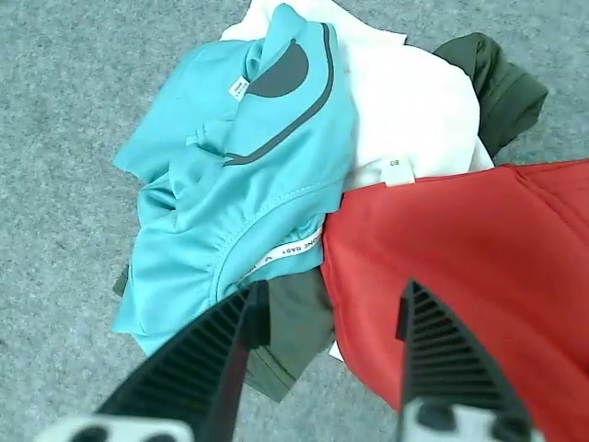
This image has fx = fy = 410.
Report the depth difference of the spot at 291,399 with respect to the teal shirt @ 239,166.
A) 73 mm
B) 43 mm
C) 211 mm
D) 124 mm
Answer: A
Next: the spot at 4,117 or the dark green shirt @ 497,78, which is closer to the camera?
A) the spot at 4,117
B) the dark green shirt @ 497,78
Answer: B
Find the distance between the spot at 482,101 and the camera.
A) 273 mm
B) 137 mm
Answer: A
